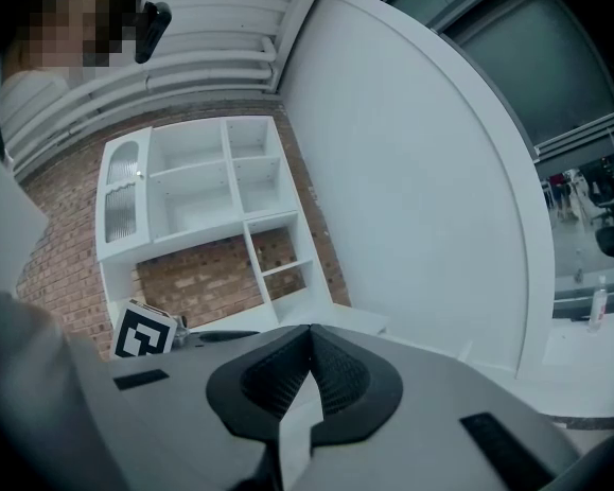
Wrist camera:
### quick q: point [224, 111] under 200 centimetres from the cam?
yes

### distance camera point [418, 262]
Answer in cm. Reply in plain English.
Point [418, 262] is at a depth of 60.2 centimetres.

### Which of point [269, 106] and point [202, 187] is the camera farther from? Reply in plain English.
Of point [269, 106] and point [202, 187], the one farther from the camera is point [269, 106].

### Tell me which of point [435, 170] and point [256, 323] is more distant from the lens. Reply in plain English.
Measured from the camera, the farther of point [435, 170] and point [256, 323] is point [256, 323].

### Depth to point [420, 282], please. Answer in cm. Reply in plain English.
The camera is separated from point [420, 282] by 61.1 centimetres.

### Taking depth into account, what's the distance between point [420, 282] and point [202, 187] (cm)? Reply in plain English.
Taking depth into account, point [420, 282] and point [202, 187] are 121.8 centimetres apart.

